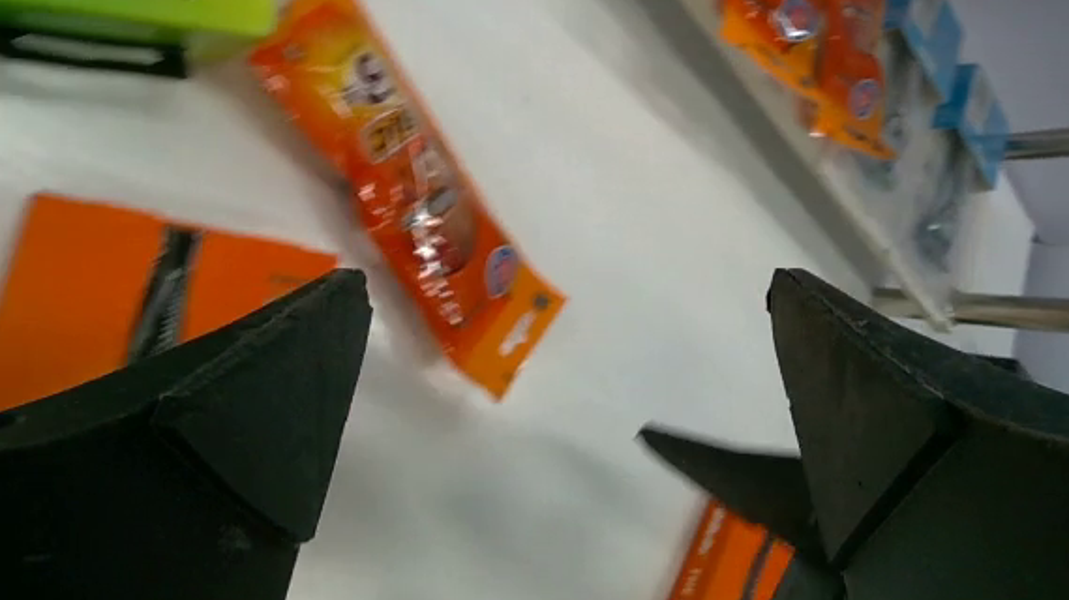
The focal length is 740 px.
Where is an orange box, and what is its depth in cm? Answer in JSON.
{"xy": [111, 285], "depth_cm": 23.1}
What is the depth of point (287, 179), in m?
0.293
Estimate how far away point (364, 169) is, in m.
0.289
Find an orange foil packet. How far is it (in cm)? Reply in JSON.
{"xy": [323, 66], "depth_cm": 27.6}
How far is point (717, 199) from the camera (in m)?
0.479
